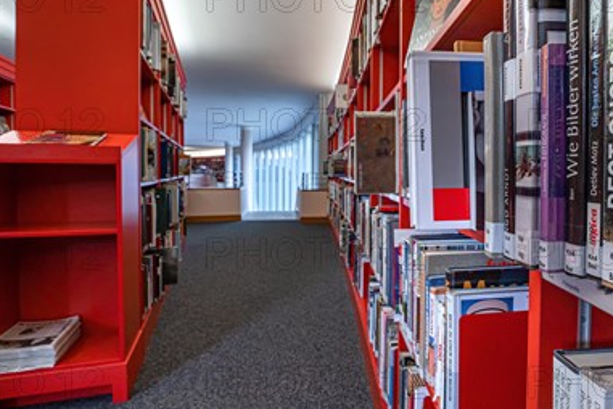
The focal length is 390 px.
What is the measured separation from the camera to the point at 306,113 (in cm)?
885

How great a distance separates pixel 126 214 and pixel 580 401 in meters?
1.91

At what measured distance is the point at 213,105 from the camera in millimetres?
8978

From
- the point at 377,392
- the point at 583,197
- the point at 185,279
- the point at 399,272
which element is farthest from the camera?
the point at 185,279

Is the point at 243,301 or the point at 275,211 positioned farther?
the point at 275,211

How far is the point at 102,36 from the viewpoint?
2.01m

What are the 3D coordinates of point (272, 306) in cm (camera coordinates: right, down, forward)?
(-22, 75, 305)

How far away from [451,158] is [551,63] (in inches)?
13.0

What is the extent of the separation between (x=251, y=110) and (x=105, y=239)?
763 cm

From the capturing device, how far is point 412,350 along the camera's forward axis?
108cm

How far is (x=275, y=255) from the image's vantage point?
483 centimetres

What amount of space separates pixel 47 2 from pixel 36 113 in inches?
20.7

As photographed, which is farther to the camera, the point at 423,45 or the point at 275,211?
the point at 275,211

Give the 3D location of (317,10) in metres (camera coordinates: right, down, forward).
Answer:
(0.13, -1.90, 3.65)

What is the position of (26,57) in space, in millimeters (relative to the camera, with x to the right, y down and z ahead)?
(-1291, -706, 1987)

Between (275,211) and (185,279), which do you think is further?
(275,211)

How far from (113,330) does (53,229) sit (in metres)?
0.66

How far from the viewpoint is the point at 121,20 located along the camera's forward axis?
6.61 feet

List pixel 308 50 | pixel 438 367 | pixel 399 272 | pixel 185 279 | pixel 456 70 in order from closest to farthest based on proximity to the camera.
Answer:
pixel 456 70
pixel 438 367
pixel 399 272
pixel 185 279
pixel 308 50

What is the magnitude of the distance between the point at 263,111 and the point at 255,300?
6.62 meters

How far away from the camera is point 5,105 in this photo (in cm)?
474

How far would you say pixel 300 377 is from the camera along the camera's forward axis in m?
2.04

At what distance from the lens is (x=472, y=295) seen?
720mm
